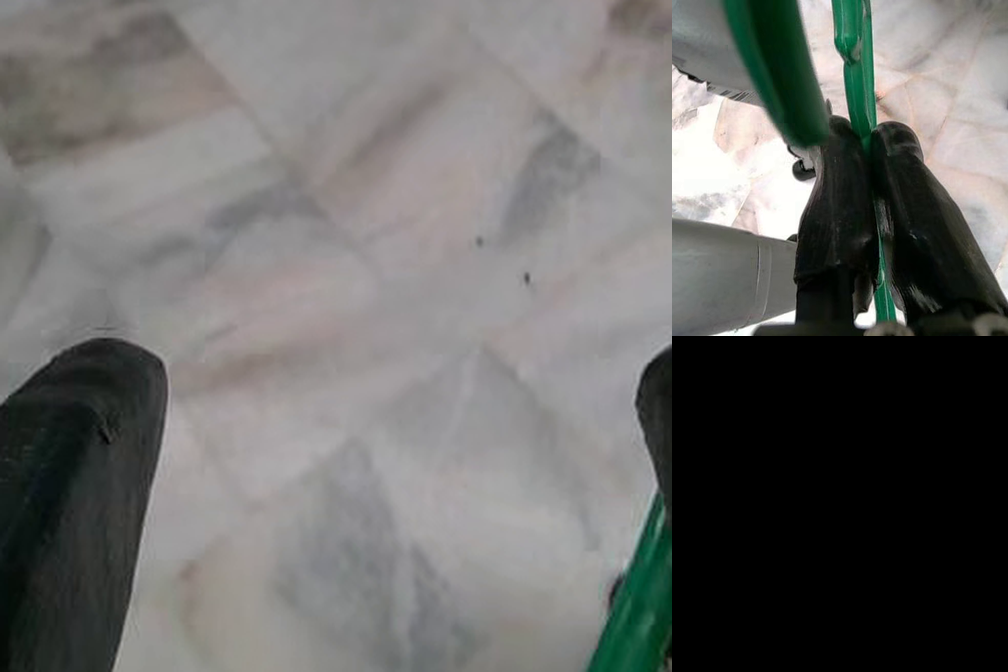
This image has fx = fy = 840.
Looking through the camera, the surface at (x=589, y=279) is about 94.1 centimetres away.
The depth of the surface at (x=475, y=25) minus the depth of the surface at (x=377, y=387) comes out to 24.6 centimetres.
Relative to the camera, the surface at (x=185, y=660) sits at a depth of 80.3 centimetres.
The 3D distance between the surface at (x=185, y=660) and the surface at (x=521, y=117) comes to 75.2 centimetres.
